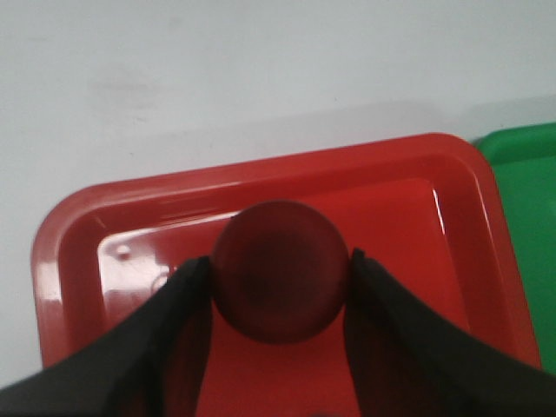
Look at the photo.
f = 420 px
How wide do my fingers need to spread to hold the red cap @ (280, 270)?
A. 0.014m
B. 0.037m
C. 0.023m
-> B
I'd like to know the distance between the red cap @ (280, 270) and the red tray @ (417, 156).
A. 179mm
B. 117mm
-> A
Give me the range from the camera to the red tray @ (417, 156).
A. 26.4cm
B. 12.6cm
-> A
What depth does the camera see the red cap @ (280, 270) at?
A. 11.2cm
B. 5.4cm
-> A
